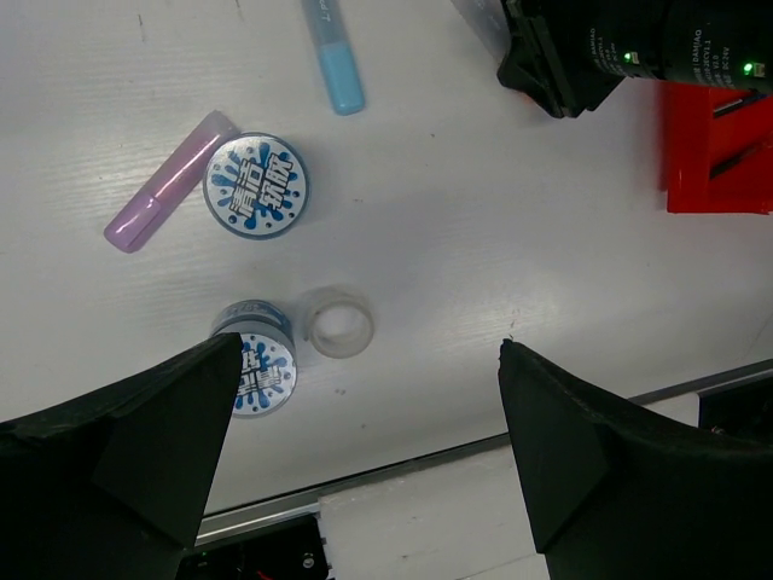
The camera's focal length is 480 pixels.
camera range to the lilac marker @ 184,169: 0.329 m
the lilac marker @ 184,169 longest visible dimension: 0.117 m
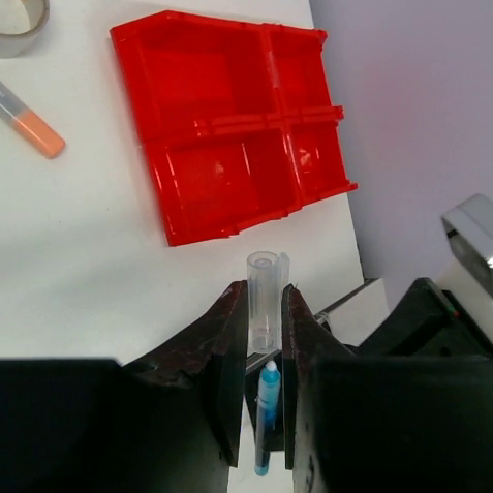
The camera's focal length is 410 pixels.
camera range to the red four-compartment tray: 0.473 m
